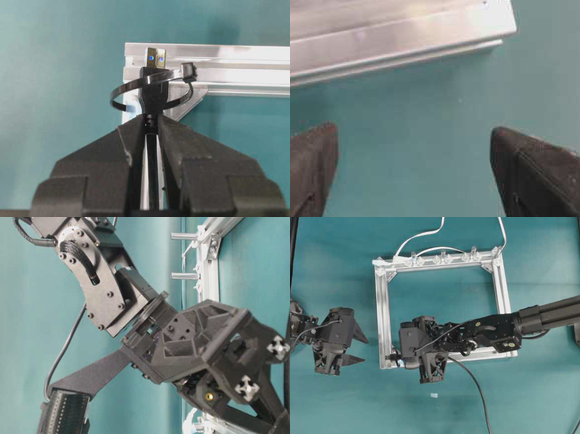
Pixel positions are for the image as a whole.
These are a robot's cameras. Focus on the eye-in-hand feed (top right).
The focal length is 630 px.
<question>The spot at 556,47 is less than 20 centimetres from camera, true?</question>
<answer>Nope.</answer>
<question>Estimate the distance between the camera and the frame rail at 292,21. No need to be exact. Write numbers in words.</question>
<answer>Twenty centimetres.</answer>
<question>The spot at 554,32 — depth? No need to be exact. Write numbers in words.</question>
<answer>Twenty-four centimetres.</answer>
